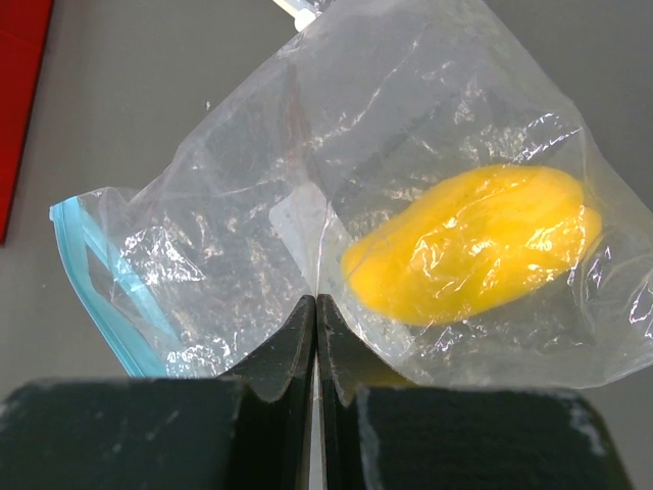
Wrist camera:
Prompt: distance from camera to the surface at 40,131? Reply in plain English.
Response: Depth: 39 cm.

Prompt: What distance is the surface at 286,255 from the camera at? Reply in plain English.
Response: Roughly 26 cm from the viewpoint.

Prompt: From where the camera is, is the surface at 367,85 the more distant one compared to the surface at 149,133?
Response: No

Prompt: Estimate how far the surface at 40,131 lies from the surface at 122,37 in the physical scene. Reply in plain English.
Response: Looks like 13 cm.

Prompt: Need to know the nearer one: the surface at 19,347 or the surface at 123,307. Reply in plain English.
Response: It looks like the surface at 123,307 is nearer.

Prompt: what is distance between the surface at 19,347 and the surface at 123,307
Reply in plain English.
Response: Around 16 cm.

